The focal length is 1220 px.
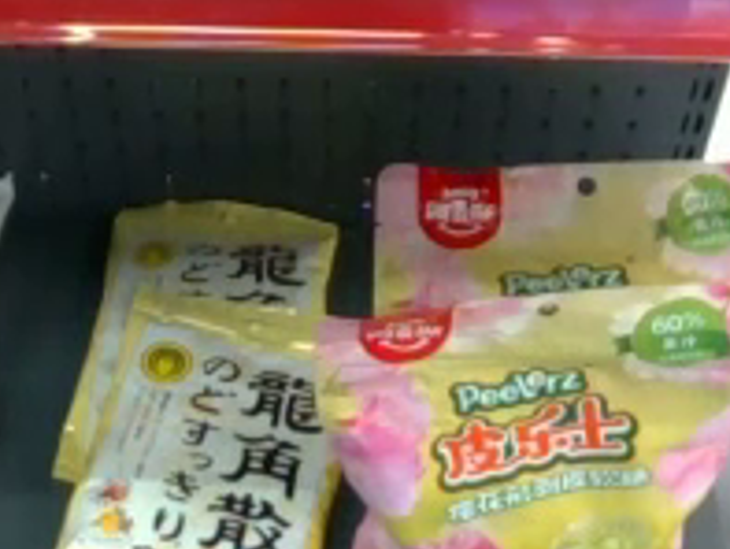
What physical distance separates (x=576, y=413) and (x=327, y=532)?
17.5 centimetres

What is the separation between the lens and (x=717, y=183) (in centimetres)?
52.1

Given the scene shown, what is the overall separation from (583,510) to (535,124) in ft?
0.92

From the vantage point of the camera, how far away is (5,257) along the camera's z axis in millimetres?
748

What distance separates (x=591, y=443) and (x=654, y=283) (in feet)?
0.23

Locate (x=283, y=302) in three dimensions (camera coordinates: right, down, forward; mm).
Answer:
(-49, 15, 698)

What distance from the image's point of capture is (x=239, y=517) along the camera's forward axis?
60.8 cm

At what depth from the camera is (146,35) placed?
0.25 metres

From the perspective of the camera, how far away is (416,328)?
46.5 centimetres

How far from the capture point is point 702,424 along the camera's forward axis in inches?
20.17

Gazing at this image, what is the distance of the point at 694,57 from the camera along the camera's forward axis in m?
0.26

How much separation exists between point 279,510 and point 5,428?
0.17 meters

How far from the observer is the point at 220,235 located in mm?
735

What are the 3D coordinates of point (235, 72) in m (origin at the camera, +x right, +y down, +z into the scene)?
(-0.078, -0.120, 0.712)

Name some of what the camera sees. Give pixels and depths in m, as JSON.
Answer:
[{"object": "pink-green bag", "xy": [546, 454], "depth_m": 0.516}]
